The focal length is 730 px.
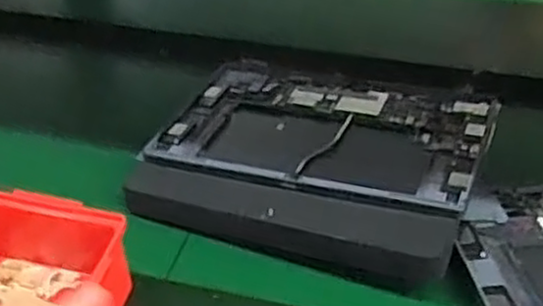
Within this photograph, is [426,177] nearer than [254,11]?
Yes

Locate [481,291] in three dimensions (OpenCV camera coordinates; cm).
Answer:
(13.6, 9.0, 48.1)

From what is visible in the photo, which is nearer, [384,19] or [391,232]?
[391,232]

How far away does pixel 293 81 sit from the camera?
2.230 feet

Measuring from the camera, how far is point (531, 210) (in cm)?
55.5

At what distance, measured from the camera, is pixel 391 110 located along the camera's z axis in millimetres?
628

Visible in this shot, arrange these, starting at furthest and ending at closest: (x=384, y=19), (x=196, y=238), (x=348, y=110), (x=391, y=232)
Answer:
1. (x=384, y=19)
2. (x=348, y=110)
3. (x=196, y=238)
4. (x=391, y=232)

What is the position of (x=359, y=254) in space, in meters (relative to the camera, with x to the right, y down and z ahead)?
(0.061, 0.070, 0.507)

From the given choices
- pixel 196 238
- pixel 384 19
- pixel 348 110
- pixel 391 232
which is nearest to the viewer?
pixel 391 232

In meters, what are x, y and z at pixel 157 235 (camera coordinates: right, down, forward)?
(-0.086, 0.063, 0.557)

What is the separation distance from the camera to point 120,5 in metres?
1.18

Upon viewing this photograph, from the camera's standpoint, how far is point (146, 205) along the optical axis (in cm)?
56.3

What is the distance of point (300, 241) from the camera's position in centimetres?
52.1

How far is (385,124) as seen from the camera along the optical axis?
2.011 feet

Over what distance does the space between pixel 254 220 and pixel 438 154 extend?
0.505 ft

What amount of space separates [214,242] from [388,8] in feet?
2.05

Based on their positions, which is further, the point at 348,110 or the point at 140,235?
the point at 348,110

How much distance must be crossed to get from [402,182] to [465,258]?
0.234 feet

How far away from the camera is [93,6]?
1186 mm

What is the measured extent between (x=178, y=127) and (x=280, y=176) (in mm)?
121

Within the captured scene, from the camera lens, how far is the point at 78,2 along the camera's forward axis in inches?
46.48

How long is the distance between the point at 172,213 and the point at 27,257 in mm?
108

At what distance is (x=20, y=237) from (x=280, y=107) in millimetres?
243
